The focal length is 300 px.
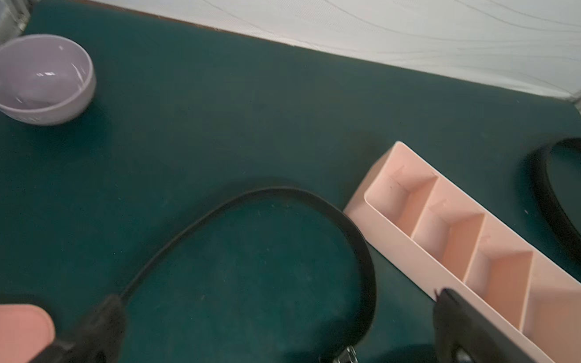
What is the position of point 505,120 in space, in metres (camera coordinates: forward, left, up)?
(0.627, -0.436, 0.119)

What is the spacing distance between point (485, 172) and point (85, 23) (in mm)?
722

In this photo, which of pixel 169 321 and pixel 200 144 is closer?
pixel 169 321

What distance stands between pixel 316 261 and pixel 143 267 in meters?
0.208

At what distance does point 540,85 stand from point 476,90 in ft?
0.545

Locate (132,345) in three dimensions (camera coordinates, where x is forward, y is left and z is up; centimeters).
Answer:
(30.6, 16.2, -15.4)

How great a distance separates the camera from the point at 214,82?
0.466 meters

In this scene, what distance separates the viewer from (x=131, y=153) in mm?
382

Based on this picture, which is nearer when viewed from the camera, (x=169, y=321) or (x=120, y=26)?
(x=169, y=321)

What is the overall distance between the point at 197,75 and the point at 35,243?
0.984ft

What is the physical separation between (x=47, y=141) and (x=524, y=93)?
0.911 meters

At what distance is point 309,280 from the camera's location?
0.387m

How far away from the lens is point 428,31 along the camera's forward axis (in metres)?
0.554

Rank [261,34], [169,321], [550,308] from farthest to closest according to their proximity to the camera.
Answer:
[261,34] → [550,308] → [169,321]

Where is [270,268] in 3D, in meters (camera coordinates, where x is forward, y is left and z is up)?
(0.378, 0.026, -0.099)

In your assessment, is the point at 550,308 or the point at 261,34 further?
the point at 261,34

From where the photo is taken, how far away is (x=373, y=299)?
0.395 metres

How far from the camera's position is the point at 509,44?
1.927ft

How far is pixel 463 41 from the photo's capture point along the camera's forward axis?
0.575 metres

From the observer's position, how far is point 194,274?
1.143 feet

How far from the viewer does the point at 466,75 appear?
64.9 centimetres

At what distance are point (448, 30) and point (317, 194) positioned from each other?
40.5 centimetres

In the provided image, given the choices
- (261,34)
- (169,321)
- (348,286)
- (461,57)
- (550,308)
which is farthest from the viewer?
(461,57)
